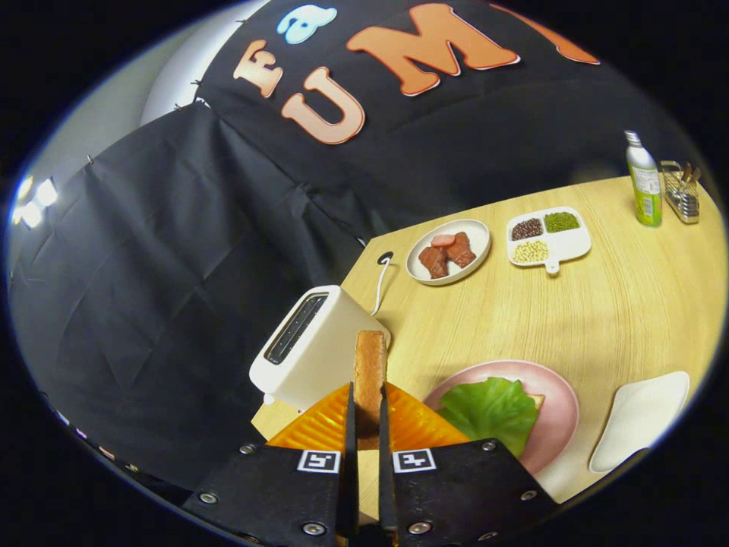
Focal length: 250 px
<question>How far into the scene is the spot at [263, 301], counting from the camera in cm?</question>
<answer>Looks like 94.0cm.</answer>
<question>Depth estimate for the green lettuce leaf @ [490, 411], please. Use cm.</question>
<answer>Estimated at 21.0cm.</answer>
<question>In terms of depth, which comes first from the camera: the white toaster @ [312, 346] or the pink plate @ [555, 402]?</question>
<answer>The pink plate is the nearer one.</answer>
